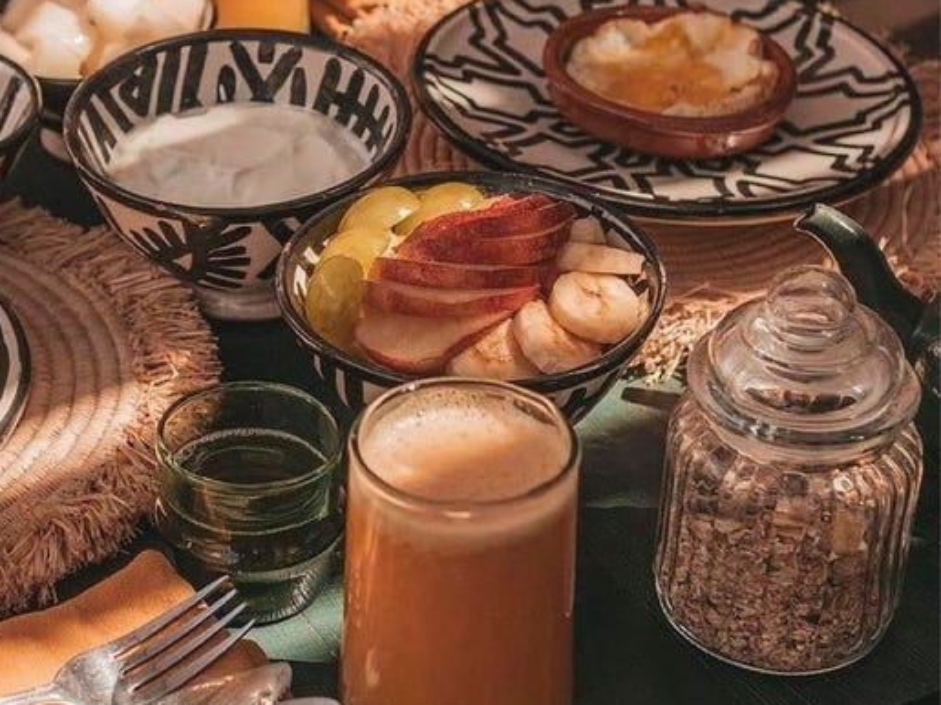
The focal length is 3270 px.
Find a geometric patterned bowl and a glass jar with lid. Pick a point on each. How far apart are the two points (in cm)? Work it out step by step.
Geometric patterned bowl: pixel (492, 181), depth ≈ 130.8 cm
Glass jar with lid: pixel (792, 483), depth ≈ 115.7 cm
Difference across the image ≈ 14.1 cm
Depth difference = 130.8 - 115.7 = 15.1 cm
Distance = √(difference across the image² + depth difference²) = √(14.1² + 15.1²) = 20.7 cm
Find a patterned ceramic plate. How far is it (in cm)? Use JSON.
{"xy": [751, 183], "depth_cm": 144.7}
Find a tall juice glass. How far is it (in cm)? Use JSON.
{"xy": [459, 605], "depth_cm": 109.0}
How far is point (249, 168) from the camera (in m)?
1.39
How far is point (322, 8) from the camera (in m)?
1.65
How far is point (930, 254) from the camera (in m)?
1.43
